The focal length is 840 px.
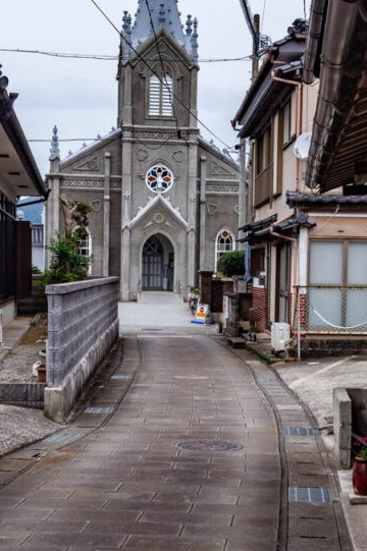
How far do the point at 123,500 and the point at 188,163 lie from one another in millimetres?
45435

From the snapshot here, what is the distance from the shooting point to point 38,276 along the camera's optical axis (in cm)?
2975

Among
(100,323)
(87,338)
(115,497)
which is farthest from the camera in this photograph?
(100,323)

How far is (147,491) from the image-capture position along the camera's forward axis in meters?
8.23

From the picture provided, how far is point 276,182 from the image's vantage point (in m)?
23.7

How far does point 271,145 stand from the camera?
2444cm

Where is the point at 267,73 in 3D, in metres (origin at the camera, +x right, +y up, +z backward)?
(2.10, 5.01, -21.45)

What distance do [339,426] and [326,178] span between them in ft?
9.45

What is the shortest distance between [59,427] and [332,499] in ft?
15.8

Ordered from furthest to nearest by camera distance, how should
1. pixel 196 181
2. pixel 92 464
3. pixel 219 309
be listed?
pixel 196 181 > pixel 219 309 > pixel 92 464

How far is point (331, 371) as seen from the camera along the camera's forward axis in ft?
55.8

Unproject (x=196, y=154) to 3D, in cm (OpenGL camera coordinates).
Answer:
(78, 739, -5229)

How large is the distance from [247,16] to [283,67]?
2419mm

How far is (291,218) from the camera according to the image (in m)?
19.7

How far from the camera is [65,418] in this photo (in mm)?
12080

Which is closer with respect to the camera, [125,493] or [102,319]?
[125,493]

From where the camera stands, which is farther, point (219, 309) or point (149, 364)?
point (219, 309)

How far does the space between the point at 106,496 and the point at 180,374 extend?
9.79m

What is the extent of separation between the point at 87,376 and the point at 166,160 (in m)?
38.4

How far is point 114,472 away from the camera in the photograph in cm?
908

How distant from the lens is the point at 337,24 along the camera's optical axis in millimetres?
3310

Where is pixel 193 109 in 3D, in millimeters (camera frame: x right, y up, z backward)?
(605, 10254, -53167)
